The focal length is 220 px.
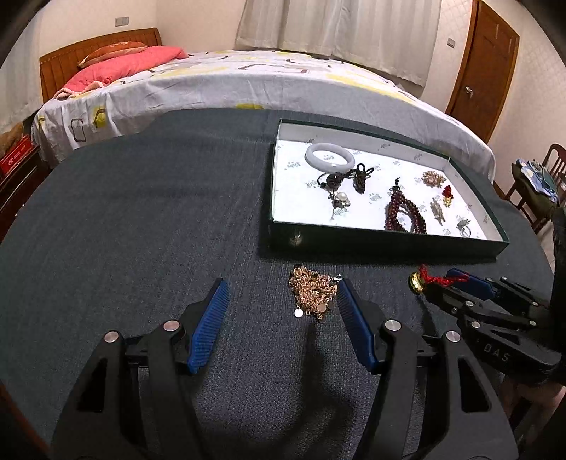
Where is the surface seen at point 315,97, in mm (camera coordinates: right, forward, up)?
(78, 466, 322)

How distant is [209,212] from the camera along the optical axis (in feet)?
0.66

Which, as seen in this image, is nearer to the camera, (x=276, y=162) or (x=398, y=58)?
(x=276, y=162)

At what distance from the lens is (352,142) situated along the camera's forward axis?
0.31 metres

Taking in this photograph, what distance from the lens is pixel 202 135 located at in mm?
309

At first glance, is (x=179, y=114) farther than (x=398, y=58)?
No

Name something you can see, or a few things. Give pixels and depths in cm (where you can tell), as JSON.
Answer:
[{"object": "desk", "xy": [142, 230], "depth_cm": 17.8}, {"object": "tray", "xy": [386, 237], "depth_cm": 16.4}, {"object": "rose-gold chain", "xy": [313, 292]}]

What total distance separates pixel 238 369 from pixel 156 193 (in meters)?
0.20

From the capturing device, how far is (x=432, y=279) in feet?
0.54

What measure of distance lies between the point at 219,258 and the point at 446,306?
0.617ft

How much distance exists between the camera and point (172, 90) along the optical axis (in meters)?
0.46

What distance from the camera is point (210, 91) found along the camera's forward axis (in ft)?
1.54

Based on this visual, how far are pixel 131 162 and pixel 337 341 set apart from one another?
1.093ft

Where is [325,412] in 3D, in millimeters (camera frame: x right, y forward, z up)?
(27, 101, -117)

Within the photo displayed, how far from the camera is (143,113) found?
1.592ft

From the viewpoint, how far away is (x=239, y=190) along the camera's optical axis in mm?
227

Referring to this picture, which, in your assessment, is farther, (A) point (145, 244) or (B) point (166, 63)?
(B) point (166, 63)

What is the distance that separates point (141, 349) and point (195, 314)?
0.03m
